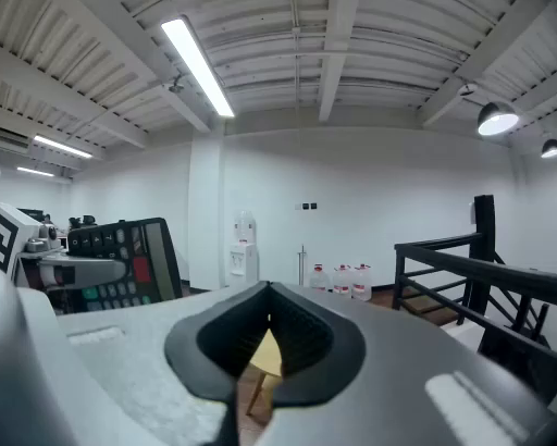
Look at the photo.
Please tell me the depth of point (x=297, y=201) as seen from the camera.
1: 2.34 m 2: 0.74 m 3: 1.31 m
1: 2.34 m
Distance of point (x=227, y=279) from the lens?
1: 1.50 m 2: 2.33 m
2: 2.33 m
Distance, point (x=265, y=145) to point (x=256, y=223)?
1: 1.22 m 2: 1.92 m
1: 1.22 m
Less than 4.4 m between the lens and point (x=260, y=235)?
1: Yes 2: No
1: Yes
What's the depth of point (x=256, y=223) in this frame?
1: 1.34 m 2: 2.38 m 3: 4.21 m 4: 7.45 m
2: 2.38 m
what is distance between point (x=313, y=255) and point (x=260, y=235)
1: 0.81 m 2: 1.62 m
1: 0.81 m
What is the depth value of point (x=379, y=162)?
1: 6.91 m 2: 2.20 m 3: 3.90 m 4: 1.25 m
2: 2.20 m
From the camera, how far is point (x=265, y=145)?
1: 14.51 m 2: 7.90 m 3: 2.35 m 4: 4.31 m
3: 2.35 m
